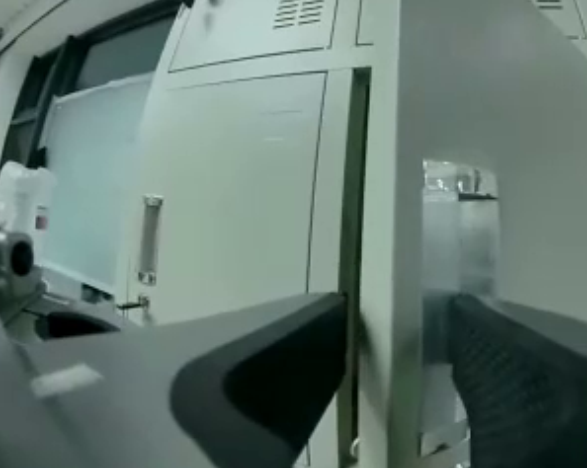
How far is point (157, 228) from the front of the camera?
39.0 cm

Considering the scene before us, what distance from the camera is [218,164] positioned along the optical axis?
0.350 meters

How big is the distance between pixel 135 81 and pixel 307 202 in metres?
1.964

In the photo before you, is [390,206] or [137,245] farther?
[137,245]

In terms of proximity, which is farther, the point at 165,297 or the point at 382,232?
the point at 165,297

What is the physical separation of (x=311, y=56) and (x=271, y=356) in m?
0.320

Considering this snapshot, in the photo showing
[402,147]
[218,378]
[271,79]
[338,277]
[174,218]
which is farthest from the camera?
[174,218]

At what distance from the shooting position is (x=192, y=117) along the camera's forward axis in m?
0.377

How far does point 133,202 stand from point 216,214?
0.498 ft

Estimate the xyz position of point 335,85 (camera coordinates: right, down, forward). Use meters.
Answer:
(0.037, -0.153, 0.287)

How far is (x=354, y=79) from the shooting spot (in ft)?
0.916

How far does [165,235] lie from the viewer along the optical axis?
38.4cm

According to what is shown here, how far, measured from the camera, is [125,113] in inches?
68.33

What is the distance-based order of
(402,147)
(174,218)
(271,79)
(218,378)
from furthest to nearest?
1. (174,218)
2. (271,79)
3. (402,147)
4. (218,378)

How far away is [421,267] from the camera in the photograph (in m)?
0.097

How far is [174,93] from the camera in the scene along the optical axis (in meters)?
0.398

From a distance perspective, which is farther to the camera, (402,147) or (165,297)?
(165,297)

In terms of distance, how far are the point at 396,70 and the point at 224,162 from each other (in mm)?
279

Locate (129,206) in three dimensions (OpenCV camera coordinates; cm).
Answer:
(-22.6, -2.8, 42.1)

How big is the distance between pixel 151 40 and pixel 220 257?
7.163ft

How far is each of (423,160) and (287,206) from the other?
21.7 centimetres

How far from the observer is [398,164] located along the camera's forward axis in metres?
0.094

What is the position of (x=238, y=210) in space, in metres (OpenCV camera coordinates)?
(-0.059, -0.024, 0.334)
